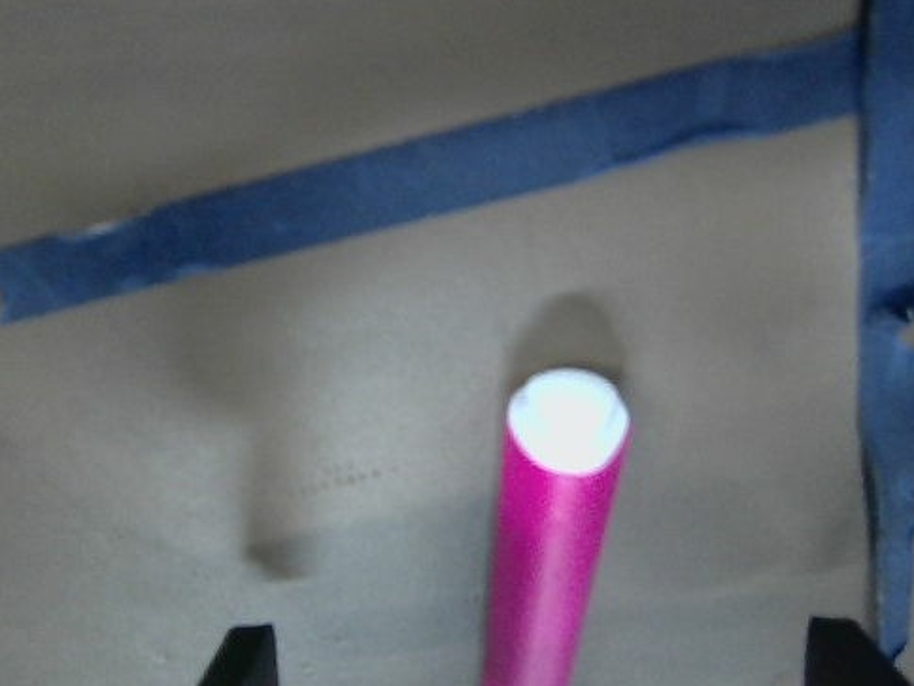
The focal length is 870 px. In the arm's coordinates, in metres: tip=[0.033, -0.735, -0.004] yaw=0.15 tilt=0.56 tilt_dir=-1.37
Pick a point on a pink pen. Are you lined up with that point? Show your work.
Pink pen: at (567, 420)
Where the gripper would land: (538, 649)
Offset right in the picture ≈ 0.000 m
Offset up in the picture ≈ 0.070 m
Picture right, in the arm's axes = (cos(yaw), sin(yaw)) = (cos(0.15), sin(0.15)) = (0.989, 0.149)
Picture up, in the arm's axes = (-sin(yaw), cos(yaw)) = (-0.149, 0.989)
Move = offset right × picture right + offset up × picture up = 0.000 × (0.989, 0.149) + 0.070 × (-0.149, 0.989) = (-0.010, 0.069) m
Goal = tip + move = (0.033, -0.735) + (-0.010, 0.069) = (0.023, -0.666) m
Length of the move = √((-0.010)² + 0.069²) = 0.070 m
Lined up (within 0.02 m)? 0.070 ≥ 0.02, so no
